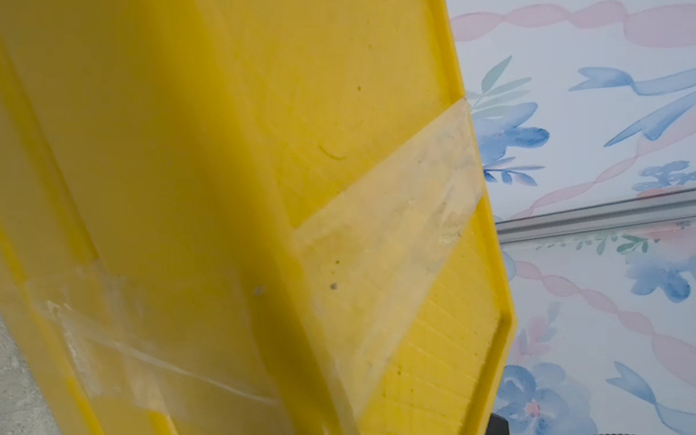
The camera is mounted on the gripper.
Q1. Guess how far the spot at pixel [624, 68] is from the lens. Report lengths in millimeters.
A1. It's roughly 470 mm from the lens.

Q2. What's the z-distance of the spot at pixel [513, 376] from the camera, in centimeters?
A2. Around 71.5 cm.

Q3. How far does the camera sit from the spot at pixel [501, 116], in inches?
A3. Around 20.7 in.

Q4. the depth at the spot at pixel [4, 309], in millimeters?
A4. Approximately 179 mm.

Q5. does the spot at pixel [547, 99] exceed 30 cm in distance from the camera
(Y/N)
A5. Y

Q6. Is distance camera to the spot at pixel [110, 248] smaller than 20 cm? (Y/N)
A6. Y

